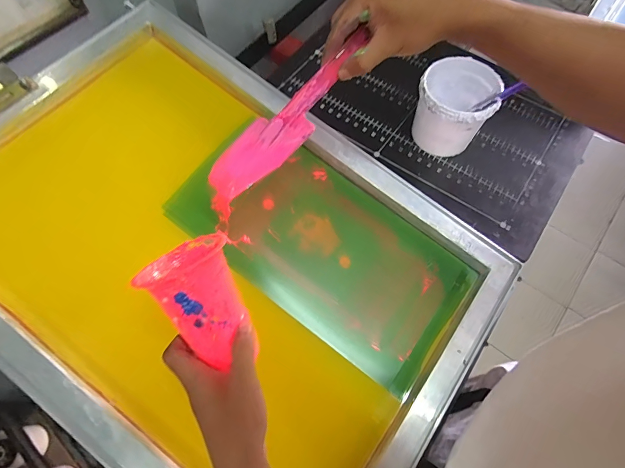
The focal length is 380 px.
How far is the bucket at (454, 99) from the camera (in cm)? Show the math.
Edges: (455, 56), (455, 155)
Actual size ≈ 17.4 cm
Size in pixels = 155 - 56 = 99 px
Depth = focal length × actual size / size in pixels = 380 × 17.4 / 99 = 66.8 cm
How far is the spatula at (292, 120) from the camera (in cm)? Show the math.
Edges: (210, 185), (369, 35)
Actual size ≈ 22.8 cm
Size in pixels = √((369 - 210)² + (185 - 35)²) = 219 px
Depth = focal length × actual size / size in pixels = 380 × 22.8 / 219 = 39.6 cm
